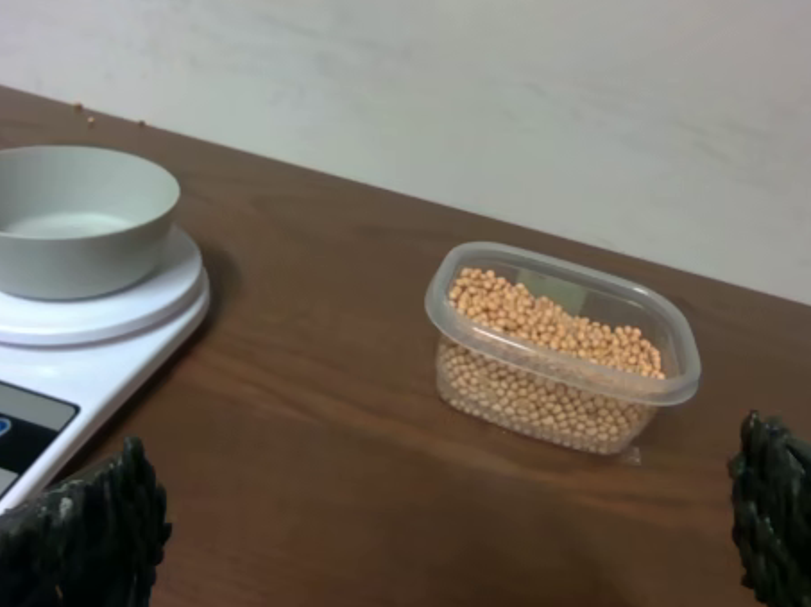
Is the strip of image to the left of the bowl at (54, 212) wider than the strip to its right?
Answer:
No
If the bowl at (54, 212) were shoved to the left across the picture, would it head toward the edge or the middle?
Answer:
The edge
